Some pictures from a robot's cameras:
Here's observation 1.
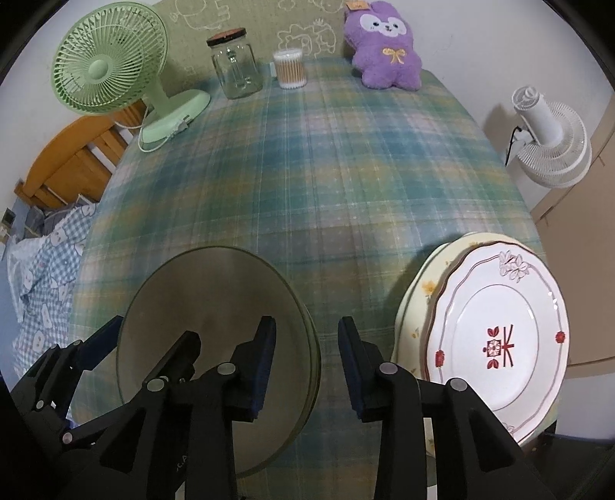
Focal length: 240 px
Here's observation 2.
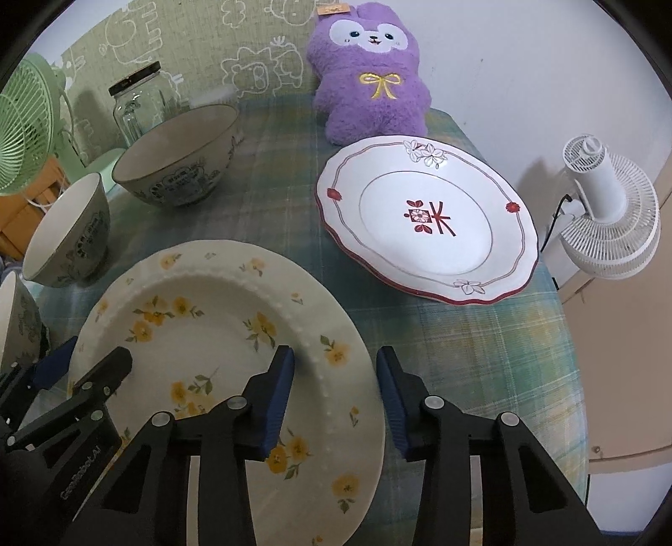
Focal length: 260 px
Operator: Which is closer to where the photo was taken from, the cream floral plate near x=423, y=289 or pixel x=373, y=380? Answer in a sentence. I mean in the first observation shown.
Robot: Pixel x=373, y=380 sits closer.
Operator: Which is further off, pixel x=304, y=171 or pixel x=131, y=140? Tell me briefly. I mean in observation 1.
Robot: Farther: pixel x=131, y=140
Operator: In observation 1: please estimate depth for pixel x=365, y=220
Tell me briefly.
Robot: Somewhere near 23.0 cm.
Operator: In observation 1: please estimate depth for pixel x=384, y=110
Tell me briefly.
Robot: Depth: 29.9 cm.
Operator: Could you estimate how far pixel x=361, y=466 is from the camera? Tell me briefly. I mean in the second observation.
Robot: Roughly 8.9 cm.
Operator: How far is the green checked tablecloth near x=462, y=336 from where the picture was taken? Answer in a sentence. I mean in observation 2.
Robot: I'd say 15.0 cm.
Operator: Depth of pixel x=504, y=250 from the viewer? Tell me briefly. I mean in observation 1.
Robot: Roughly 14.9 cm.
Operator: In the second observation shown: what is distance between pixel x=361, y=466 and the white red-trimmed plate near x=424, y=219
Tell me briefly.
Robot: Approximately 17.5 cm.
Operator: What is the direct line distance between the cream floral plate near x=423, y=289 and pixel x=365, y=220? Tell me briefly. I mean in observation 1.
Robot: Close to 9.9 cm.
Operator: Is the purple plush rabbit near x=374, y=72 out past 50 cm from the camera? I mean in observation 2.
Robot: no
